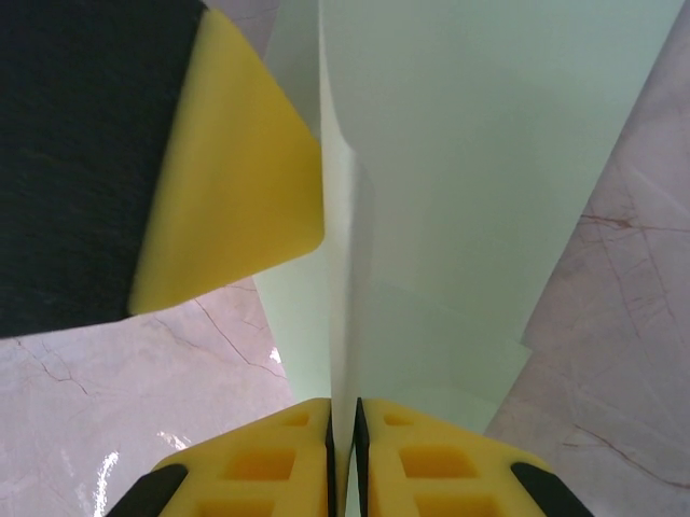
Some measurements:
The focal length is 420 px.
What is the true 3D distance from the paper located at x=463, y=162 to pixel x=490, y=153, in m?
0.006
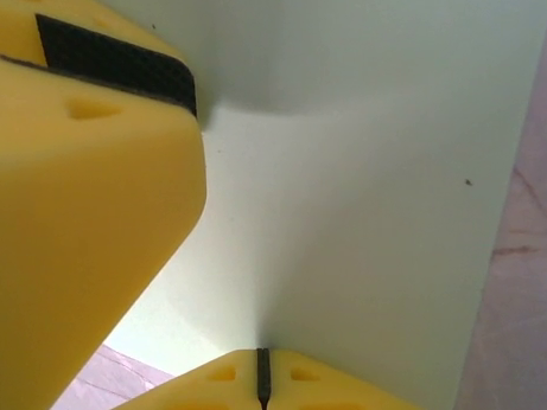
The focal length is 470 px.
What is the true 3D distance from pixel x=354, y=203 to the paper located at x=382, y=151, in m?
0.009
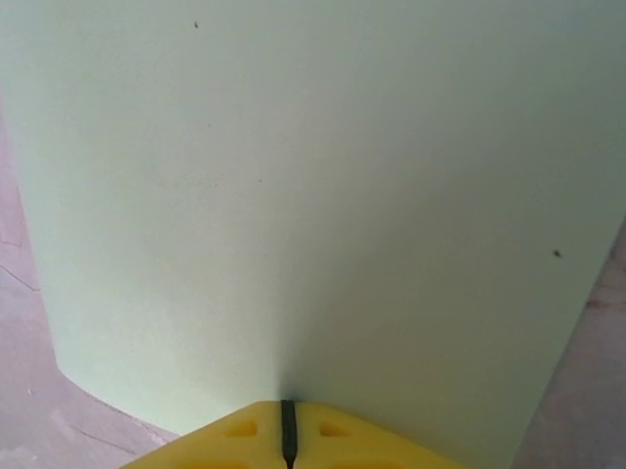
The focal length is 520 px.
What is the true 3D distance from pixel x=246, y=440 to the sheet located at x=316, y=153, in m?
0.042
